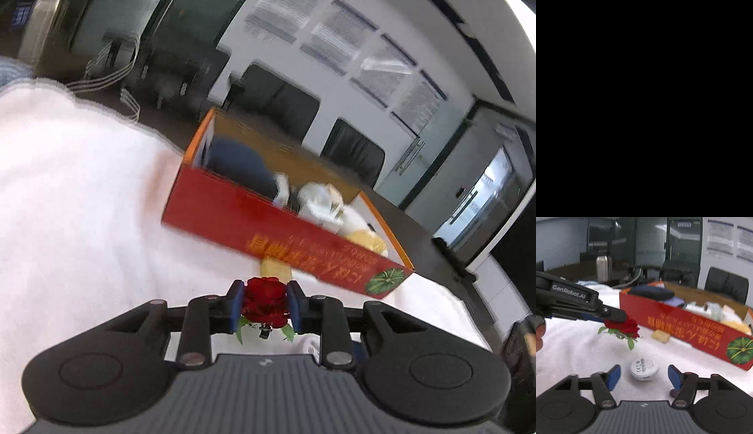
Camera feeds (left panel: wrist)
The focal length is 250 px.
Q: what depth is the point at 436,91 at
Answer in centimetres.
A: I'd estimate 235.4 cm.
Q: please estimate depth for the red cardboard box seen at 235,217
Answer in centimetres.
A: 20.9 cm, roughly.
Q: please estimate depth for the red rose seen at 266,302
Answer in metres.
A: The depth is 0.137 m.
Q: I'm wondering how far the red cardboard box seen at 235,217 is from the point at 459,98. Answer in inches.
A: ~150.8 in
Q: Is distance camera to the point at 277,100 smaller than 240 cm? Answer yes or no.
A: Yes
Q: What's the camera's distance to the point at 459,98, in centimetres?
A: Its depth is about 234.5 cm.
